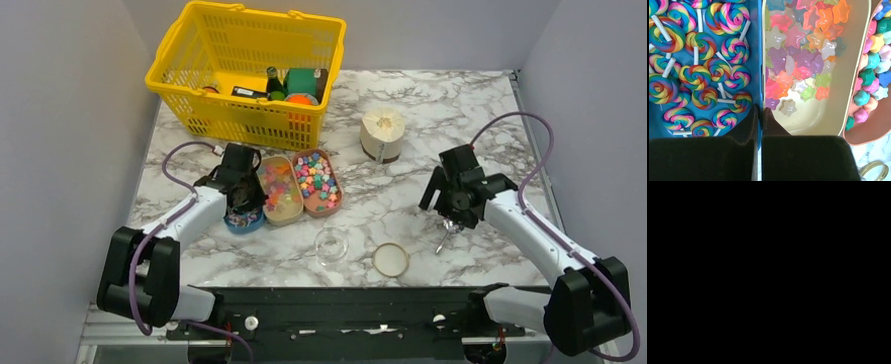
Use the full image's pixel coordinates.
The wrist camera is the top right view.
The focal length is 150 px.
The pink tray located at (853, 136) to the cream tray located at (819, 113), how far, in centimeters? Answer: Roughly 6.4 centimeters in a straight line.
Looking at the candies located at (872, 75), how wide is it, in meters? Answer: Somewhere near 0.017 meters.
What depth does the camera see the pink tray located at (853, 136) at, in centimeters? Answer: Approximately 21.8 centimeters.
